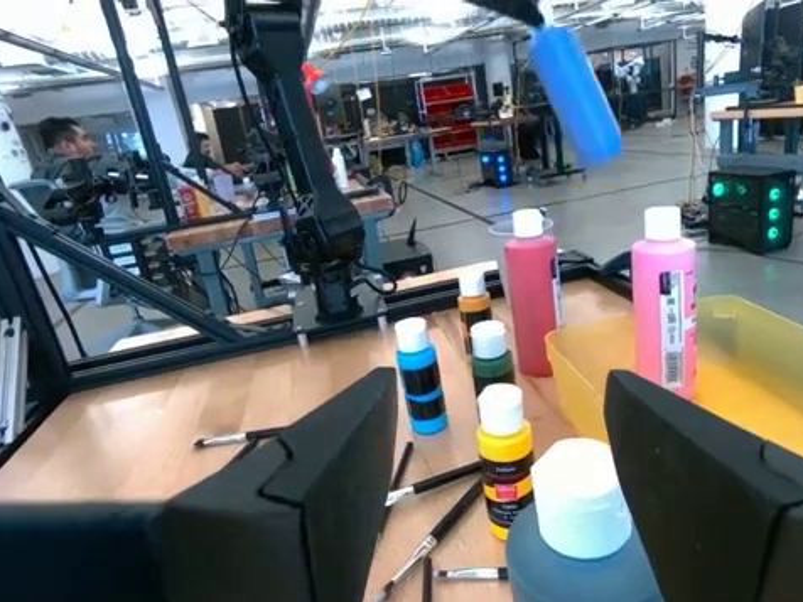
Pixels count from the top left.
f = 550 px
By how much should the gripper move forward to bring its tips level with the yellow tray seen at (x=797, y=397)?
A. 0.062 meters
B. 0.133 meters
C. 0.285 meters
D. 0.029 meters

C

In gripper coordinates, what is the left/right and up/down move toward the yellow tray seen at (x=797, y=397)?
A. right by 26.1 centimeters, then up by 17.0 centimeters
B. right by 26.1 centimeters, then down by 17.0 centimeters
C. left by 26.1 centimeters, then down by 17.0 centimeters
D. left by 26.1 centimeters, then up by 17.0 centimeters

B

